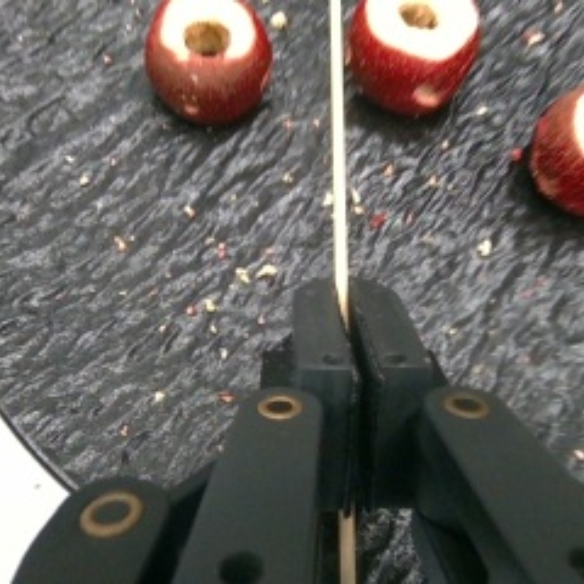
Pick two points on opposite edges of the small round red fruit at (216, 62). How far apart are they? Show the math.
Actual size ~ 2.9 cm
Edge pixels: (147, 62), (271, 62)
Size in the image = 271 - 147 = 124 px
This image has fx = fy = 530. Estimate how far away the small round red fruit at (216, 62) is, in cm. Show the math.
Depth = focal length * actual size / size in the image = 530 * 2.9 / 124 = 12.4 cm
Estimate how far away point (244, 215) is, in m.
0.126
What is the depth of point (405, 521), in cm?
8.4
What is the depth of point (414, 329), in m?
0.083
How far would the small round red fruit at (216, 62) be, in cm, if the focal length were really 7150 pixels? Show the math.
Depth = focal length * actual size / size in the image = 7150 * 2.9 / 124 = 167.2 cm
